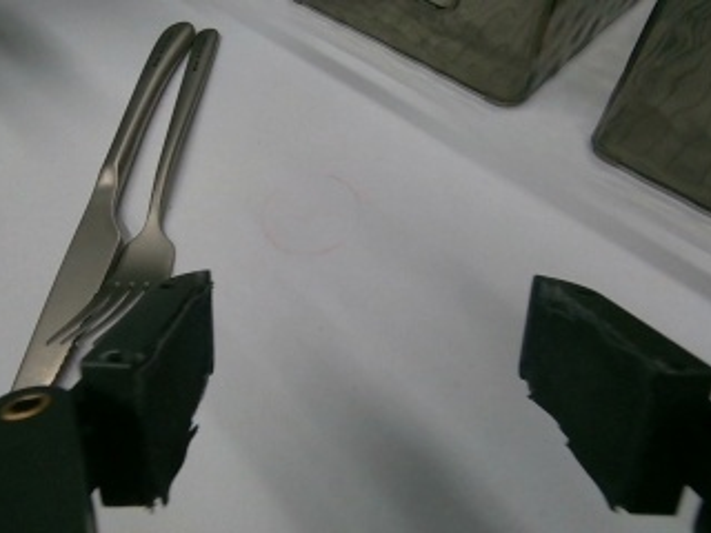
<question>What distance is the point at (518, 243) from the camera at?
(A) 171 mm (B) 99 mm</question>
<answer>A</answer>
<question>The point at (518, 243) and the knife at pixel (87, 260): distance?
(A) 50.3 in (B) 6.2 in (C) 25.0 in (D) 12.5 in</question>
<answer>B</answer>
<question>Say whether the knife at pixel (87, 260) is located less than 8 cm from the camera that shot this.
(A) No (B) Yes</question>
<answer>A</answer>
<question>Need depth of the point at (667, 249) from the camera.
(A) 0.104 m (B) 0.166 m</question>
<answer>B</answer>
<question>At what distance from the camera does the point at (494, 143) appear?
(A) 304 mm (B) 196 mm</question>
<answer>B</answer>
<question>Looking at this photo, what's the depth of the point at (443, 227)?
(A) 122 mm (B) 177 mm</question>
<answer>B</answer>
